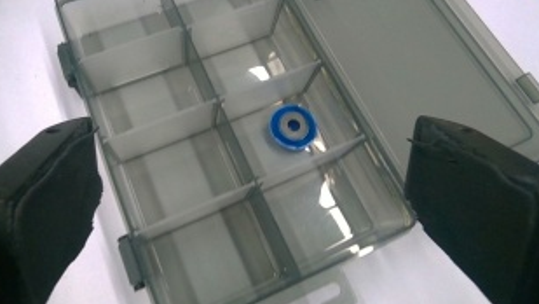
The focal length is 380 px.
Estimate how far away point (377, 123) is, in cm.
24.1
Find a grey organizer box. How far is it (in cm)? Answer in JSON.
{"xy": [327, 23], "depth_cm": 26.6}
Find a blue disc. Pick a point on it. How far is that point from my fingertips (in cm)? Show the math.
Where the fingertips would meet: pixel (247, 140), depth ≈ 11.2 cm
Blue disc: pixel (293, 130), depth ≈ 23.6 cm
Ahead = object depth − fingertip depth = 23.6 − 11.2 = 12.4 cm
Right of the fingertips ≈ 3.9 cm
Down from the fingertips ≈ 0.2 cm
Total distance = √(ahead² + right² + down²) = √(12.4² + 3.9² + 0.2²) = 13.0 cm
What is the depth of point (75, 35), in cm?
24.8
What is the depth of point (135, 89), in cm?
24.6
